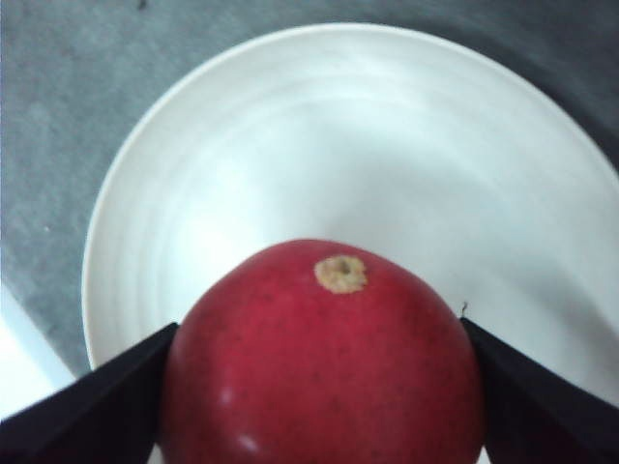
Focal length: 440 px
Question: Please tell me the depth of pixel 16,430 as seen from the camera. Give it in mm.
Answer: Around 67 mm

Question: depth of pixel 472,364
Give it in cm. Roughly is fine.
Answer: Around 9 cm

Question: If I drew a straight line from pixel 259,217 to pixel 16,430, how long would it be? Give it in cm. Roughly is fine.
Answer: Around 12 cm

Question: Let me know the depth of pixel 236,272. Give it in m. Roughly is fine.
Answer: Around 0.10 m

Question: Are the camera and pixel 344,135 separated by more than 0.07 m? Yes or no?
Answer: Yes

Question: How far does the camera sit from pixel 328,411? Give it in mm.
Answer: Around 75 mm

